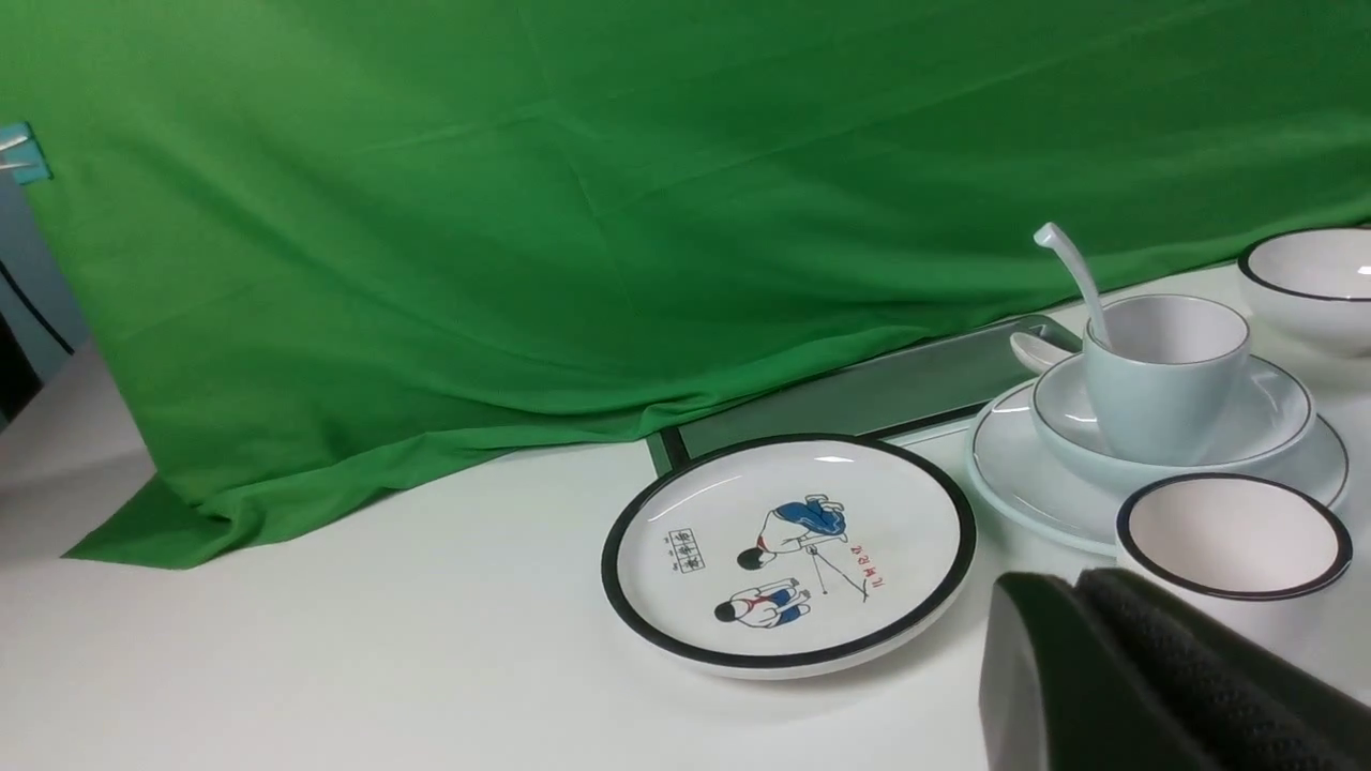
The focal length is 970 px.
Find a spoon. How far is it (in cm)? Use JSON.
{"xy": [1050, 237], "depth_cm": 46.0}
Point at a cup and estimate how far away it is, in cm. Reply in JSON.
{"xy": [1173, 365], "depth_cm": 44.1}
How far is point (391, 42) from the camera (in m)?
0.557
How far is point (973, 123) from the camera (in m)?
0.642
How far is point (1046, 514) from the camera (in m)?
0.484
